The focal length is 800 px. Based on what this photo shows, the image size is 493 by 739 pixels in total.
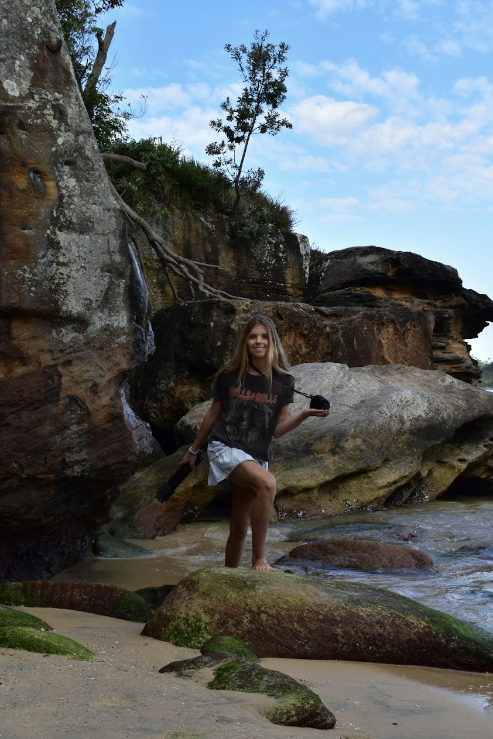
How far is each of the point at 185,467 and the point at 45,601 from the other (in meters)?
1.23

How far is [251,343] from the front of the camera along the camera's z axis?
16.3 feet

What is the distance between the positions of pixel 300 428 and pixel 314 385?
650 millimetres

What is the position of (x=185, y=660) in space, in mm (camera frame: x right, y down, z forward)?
(-235, 1120, 3099)

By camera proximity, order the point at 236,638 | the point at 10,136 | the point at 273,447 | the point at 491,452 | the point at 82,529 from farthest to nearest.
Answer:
the point at 491,452, the point at 273,447, the point at 82,529, the point at 10,136, the point at 236,638

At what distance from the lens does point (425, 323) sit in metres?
13.0

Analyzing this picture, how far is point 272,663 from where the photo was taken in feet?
11.3

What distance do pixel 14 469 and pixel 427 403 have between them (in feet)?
19.8

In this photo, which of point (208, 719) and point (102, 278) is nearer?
point (208, 719)

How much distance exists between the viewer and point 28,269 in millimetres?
4754

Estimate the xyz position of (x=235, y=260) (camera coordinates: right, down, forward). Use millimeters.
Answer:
(-196, -1984, 14378)

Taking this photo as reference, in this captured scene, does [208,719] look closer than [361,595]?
Yes

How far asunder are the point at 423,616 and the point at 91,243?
2.92 metres

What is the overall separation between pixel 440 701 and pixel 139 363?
2.91 meters

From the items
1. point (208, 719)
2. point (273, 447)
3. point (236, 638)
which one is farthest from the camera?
point (273, 447)

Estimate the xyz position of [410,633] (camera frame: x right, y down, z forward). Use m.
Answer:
(0.78, 1.25, 3.79)

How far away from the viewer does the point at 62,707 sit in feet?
7.79

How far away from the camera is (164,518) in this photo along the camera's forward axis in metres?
7.77

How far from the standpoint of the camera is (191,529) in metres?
7.94

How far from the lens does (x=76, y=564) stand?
6030 millimetres

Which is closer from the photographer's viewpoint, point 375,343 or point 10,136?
point 10,136

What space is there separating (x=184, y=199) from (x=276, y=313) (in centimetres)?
438

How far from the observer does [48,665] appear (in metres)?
2.84
